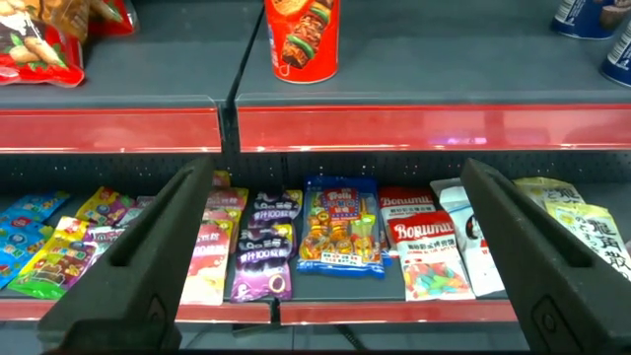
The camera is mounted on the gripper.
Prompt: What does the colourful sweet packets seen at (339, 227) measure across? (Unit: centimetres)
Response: Around 14.9 centimetres, I'd say.

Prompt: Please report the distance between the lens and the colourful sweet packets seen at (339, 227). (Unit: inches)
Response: The depth is 25.1 inches.

